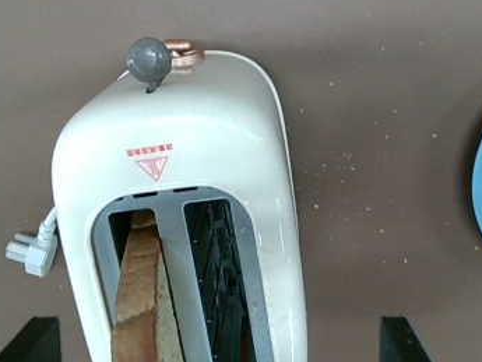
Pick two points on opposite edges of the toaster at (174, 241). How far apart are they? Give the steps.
True span ≈ 12.8 cm
Opposite edges: (66, 255), (296, 227)
Apparent span = √((296 - 66)² + (255 - 227)²) = 232 px
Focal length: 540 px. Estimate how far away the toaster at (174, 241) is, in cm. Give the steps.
Distance = focal length · true span / apparent span = 540 · 12.8 / 232 = 29.8 cm
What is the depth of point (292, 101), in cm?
44.1
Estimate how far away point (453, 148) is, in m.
0.451
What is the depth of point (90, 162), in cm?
28.0
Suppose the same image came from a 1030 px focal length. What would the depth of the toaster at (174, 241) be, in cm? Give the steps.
Distance = focal length · true span / apparent span = 1030 · 12.8 / 232 = 56.8 cm
